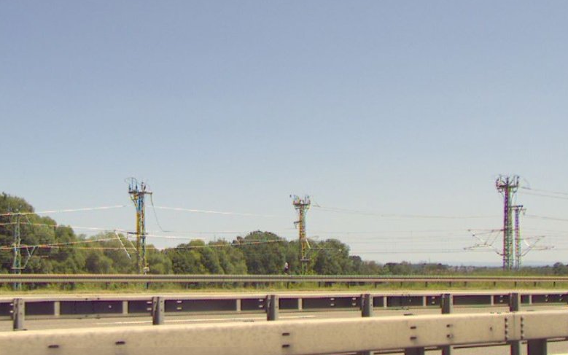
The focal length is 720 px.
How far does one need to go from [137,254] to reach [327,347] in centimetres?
5642

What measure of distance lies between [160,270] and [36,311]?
25.4 m

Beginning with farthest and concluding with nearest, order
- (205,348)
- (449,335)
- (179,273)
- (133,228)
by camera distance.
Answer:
(133,228) > (179,273) > (449,335) > (205,348)

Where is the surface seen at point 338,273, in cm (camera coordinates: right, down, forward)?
(267, 476, 3750)

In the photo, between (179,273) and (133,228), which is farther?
(133,228)

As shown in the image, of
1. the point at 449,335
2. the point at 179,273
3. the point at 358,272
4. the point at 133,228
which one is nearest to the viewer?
the point at 449,335

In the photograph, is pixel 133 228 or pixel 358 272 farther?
pixel 133 228

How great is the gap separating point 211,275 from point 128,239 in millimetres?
28459

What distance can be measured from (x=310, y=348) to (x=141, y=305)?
2883 mm

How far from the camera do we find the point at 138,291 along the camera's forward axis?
20.7 feet

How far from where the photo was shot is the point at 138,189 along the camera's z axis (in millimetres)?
59634

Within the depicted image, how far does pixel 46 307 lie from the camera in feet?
19.1

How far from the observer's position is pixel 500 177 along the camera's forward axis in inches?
3393

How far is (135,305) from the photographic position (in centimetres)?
646

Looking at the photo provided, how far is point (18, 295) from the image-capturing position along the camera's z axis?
551 centimetres

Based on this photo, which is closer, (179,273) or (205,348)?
(205,348)

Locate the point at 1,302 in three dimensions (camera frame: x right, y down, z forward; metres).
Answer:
(-2.26, 0.96, 5.43)

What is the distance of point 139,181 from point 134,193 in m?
1.05

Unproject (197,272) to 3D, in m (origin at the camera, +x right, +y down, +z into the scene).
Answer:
(-3.87, 4.08, 31.93)

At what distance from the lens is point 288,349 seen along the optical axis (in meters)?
3.88

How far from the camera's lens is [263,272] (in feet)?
113

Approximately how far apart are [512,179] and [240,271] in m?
58.9

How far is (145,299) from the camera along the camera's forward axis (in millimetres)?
6328
